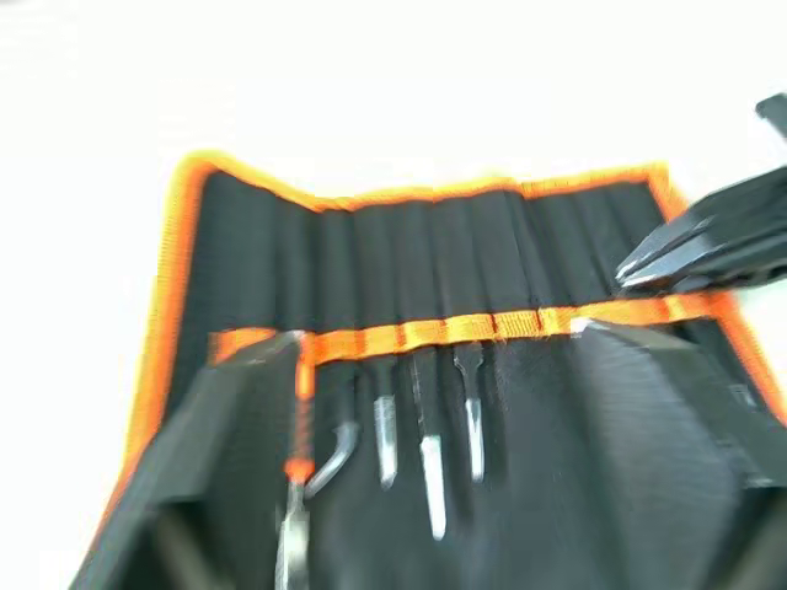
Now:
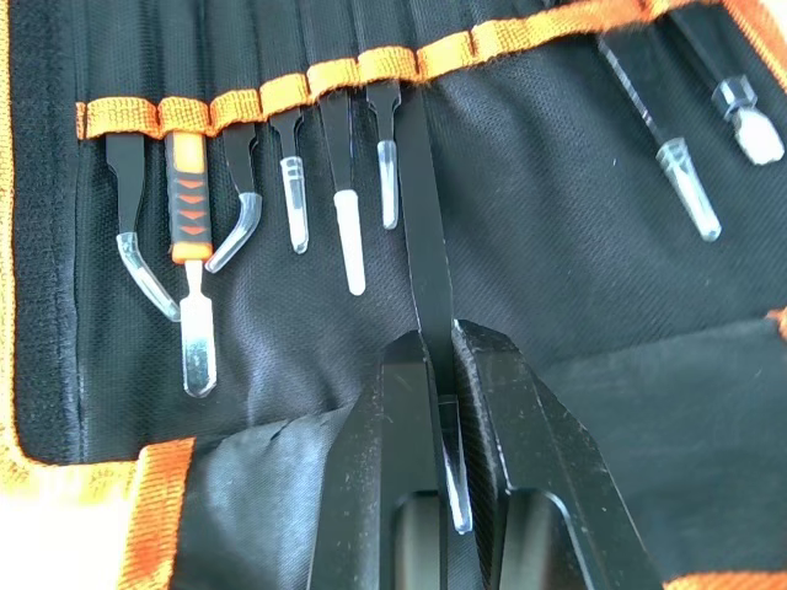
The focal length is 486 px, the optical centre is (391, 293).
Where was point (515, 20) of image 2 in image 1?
[571, 308]
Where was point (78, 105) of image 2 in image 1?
[214, 335]
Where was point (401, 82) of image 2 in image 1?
[482, 343]
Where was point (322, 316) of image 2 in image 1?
[408, 552]
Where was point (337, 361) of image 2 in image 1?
out of view
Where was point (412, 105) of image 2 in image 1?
[487, 367]
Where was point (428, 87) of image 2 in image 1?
[500, 354]
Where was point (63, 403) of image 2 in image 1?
out of view
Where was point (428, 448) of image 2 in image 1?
out of view
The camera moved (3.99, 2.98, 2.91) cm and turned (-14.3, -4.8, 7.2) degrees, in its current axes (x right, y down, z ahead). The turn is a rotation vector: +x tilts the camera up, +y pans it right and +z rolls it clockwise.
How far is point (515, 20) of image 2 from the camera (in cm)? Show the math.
Same point in image 1: (571, 308)
Lens distortion: small
Without the rotation = (571, 308) rotated by (14.3, 4.8, -7.2) degrees = (618, 156)
Shift in y = 156 - 20 = 136 px
Pixels from centre = 156 - 293 = -137 px
Depth = (focal length * move down - pixels from centre * move ahead) / shift = (486 * 2.98 - (-137) * 2.91) / 136 = (1448.28 - (-398.67)) / 136 = 1846.95 / 136 = 13.6 cm
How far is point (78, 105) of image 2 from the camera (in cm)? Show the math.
Same point in image 1: (214, 335)
Lens distortion: small
Without the rotation = (214, 335) rotated by (14.3, 4.8, -7.2) degrees = (257, 233)
Shift in x = 257 - 78 = 179 px
Pixels from centre = 257 - 391 = -134 px
Depth = (focal length * move right - pixels from centre * move ahead) / shift = (486 * 3.99 - (-134) * 2.91) / 179 = (1939.14 - (-389.94)) / 179 = 2329.08 / 179 = 13.0 cm
